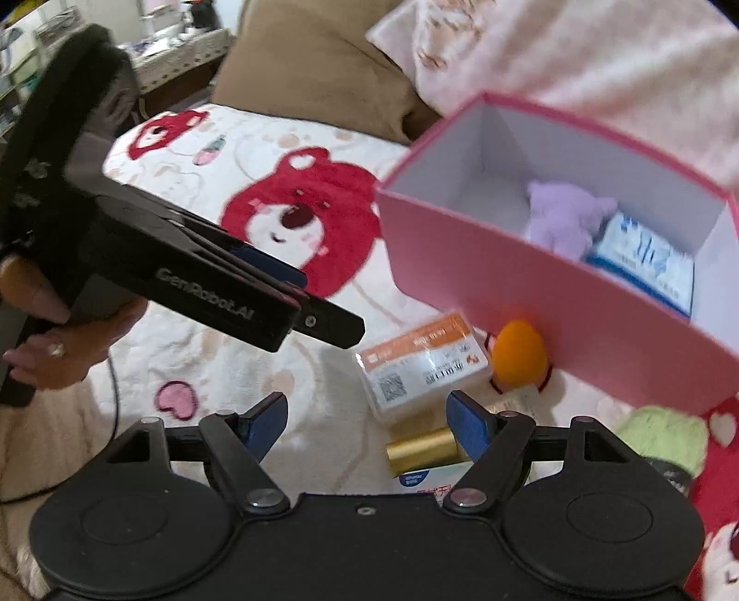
Could you check if the small blue-and-white packet located at [427, 483] is closer to the camera than 10 inches? Write 1 for yes and 0 for no. Answer: 1
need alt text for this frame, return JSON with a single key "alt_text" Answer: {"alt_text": "Wrist-camera view of a black gripper over a bear-print blanket, with a pink open box, small packets and a second hand-held gripper marked GenRobot.AI"}
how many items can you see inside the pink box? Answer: There are two items visible in the pink box.
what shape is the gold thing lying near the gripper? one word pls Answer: Cylinder
